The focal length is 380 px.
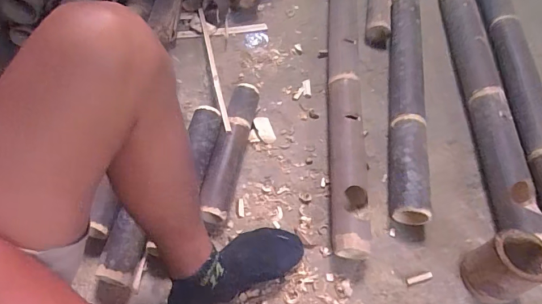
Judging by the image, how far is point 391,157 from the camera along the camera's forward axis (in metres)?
0.785

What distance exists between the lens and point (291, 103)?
87.5 centimetres

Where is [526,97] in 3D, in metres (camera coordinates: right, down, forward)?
(0.547, -0.119, 0.878)

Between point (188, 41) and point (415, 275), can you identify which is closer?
point (415, 275)

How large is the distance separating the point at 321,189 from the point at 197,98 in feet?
1.119

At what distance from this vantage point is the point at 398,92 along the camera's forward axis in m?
0.864

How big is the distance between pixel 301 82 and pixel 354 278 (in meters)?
0.449

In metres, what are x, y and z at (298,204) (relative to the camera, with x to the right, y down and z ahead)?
(0.050, 0.099, 0.740)

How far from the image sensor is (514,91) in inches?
34.76

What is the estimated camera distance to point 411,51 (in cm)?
92.4

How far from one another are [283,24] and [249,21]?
9.4cm

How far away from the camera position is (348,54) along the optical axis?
94.1 cm

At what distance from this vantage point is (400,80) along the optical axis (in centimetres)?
88.5

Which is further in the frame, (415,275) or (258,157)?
(258,157)

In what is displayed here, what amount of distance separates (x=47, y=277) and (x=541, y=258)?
676 millimetres

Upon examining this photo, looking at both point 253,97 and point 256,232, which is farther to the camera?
point 253,97

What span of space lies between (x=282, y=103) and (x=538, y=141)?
1.728 feet

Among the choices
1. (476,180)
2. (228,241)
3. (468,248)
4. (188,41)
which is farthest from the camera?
(188,41)

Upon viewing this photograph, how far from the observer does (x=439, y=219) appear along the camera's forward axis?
773mm

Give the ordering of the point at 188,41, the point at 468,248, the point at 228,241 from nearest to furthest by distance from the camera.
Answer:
the point at 228,241 < the point at 468,248 < the point at 188,41

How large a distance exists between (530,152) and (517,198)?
12.5 cm

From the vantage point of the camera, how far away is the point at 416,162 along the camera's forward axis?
0.740 meters

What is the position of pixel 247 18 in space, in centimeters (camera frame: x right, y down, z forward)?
(-6.6, -36.2, 100.9)
